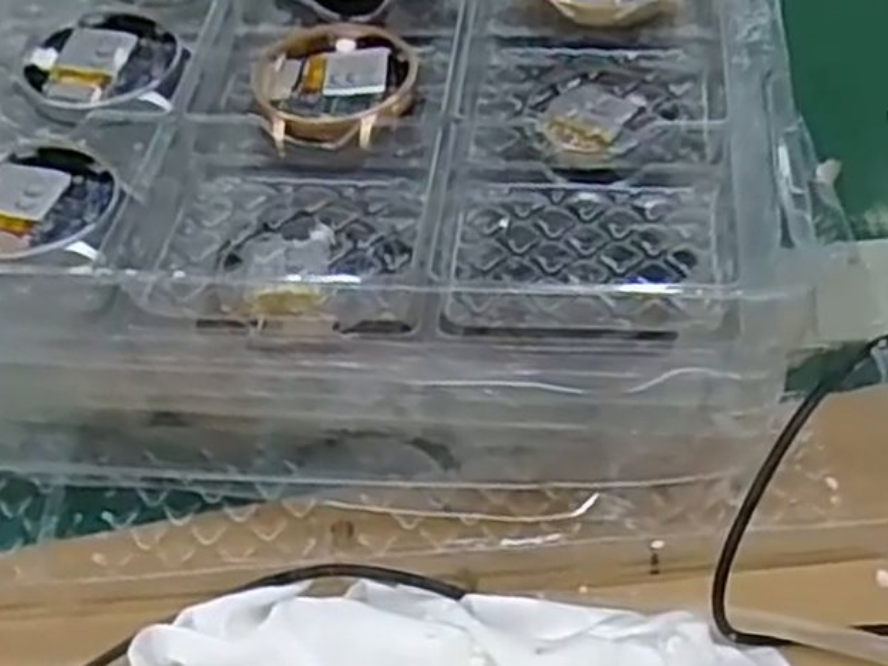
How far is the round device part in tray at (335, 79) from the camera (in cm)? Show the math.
Edges: (251, 84), (416, 84)
Physical span ≈ 4.5 cm
Span in the image = 416 - 251 = 165 px
Focal length ≈ 1080 px
Distance from the camera = focal length · physical span / span in the image = 1080 · 4.5 / 165 = 29.5 cm
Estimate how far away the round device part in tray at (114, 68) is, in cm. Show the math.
Edges: (22, 64), (187, 60)
Physical span ≈ 4.5 cm
Span in the image = √((187 - 22)² + (64 - 60)²) = 165 px
Distance from the camera = focal length · physical span / span in the image = 1080 · 4.5 / 165 = 29.5 cm
